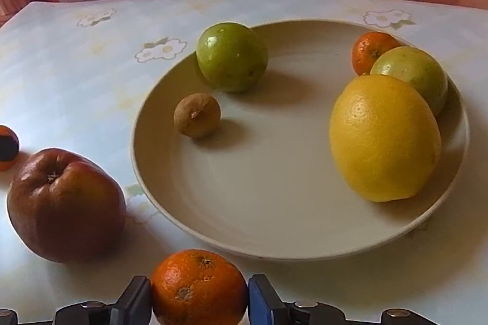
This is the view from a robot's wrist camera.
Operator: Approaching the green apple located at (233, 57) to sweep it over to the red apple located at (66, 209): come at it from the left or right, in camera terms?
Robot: right
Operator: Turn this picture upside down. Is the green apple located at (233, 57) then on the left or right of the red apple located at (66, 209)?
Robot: left
